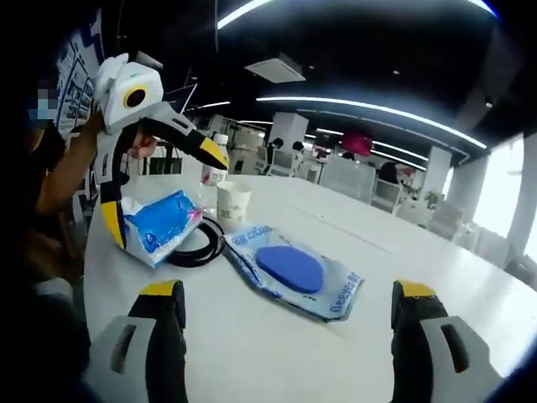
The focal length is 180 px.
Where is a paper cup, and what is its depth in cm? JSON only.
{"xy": [233, 193], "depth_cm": 30.9}
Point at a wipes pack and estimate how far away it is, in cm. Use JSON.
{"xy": [280, 266], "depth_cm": 24.6}
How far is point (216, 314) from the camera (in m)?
0.156
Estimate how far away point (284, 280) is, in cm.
22.2
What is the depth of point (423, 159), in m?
3.811
